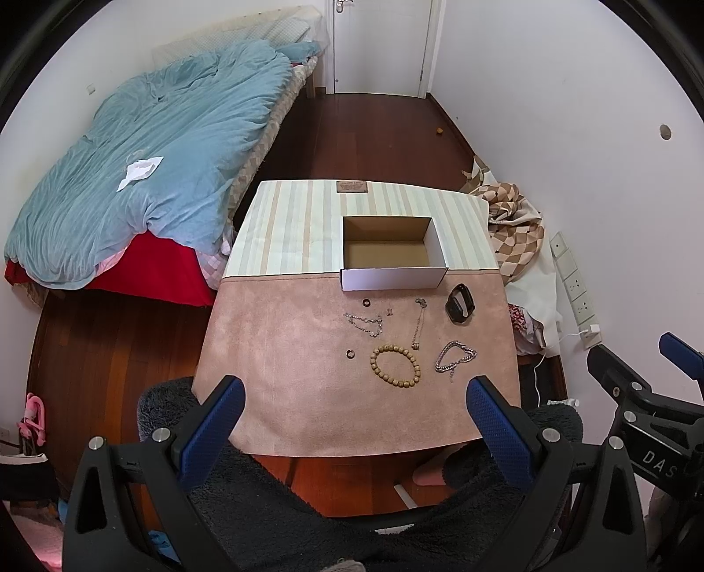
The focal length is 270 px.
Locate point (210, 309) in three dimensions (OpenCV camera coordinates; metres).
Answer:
(-0.553, 0.041, 0.938)

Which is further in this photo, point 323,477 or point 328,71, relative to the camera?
point 328,71

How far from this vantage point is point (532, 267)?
84.8cm

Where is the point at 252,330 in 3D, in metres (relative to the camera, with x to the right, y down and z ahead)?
(-0.174, 0.055, 0.443)

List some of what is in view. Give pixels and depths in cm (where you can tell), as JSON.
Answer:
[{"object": "black wristband", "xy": [460, 304], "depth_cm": 47.9}, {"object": "blue duvet", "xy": [192, 139], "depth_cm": 49.6}, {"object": "chunky silver chain bracelet", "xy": [456, 357]}, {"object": "thin silver bracelet", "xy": [366, 324]}, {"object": "thin silver necklace", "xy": [419, 324]}, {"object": "wooden bead bracelet", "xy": [395, 366]}]

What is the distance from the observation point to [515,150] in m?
0.969

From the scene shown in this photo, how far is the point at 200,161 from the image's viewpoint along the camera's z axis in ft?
1.559

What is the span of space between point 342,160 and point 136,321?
4.406 feet

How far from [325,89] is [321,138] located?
3.199 ft

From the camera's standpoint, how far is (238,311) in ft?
1.502

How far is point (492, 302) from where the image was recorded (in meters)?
0.481

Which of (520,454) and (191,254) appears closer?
(520,454)

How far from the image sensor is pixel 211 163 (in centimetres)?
49.0

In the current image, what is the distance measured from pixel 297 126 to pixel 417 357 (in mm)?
1831

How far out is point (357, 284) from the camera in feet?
1.524

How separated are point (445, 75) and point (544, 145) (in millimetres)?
1392

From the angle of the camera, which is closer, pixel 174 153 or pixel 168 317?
pixel 174 153

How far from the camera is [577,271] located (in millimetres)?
698
